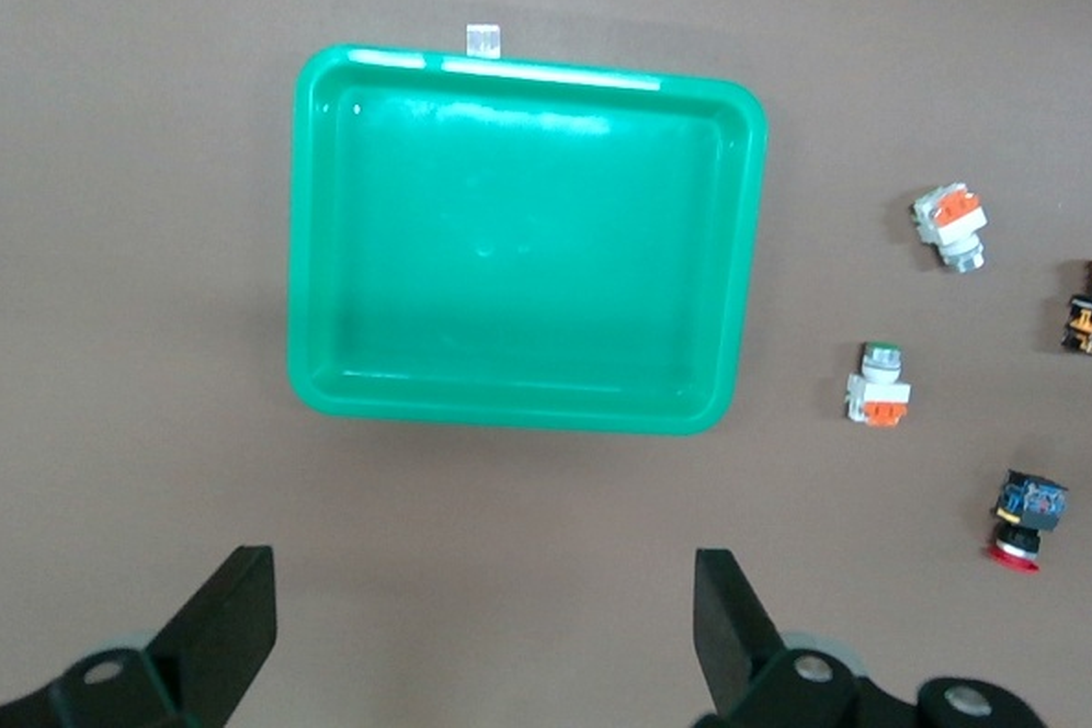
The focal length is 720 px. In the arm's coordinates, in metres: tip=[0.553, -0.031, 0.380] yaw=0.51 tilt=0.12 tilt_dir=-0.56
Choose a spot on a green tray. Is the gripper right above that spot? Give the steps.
Green tray: at (523, 236)
Where the gripper would land: (488, 281)
Offset right in the image ≈ 0.027 m
Offset up in the image ≈ 0.033 m
Image right, in the arm's axes = (cos(yaw), sin(yaw)) = (cos(0.51), sin(0.51)) = (0.873, 0.488)
Image up, in the arm's axes = (-sin(yaw), cos(yaw)) = (-0.488, 0.873)
Move = offset right × image right + offset up × image up = 0.027 × (0.873, 0.488) + 0.033 × (-0.488, 0.873) = (0.007, 0.042) m
Goal = tip + move = (0.553, -0.031) + (0.007, 0.042) = (0.560, 0.011) m
Distance to move = √(0.007² + 0.042²) = 0.043 m
Lined up (within 0.02 m)? 0.043 ≥ 0.02, so no
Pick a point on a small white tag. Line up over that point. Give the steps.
Small white tag: at (482, 34)
Where the gripper would land: (488, 281)
Offset right in the image ≈ 0.001 m
Offset up in the image ≈ 0.179 m
Image right, in the arm's axes = (cos(yaw), sin(yaw)) = (cos(0.51), sin(0.51)) = (0.873, 0.488)
Image up, in the arm's axes = (-sin(yaw), cos(yaw)) = (-0.488, 0.873)
Move = offset right × image right + offset up × image up = 0.001 × (0.873, 0.488) + 0.179 × (-0.488, 0.873) = (-0.086, 0.157) m
Goal = tip + move = (0.553, -0.031) + (-0.086, 0.157) = (0.467, 0.126) m
Distance to move = √((-0.086)² + 0.157²) = 0.179 m
Already lined up (within 0.02 m)? 0.179 ≥ 0.02, so no
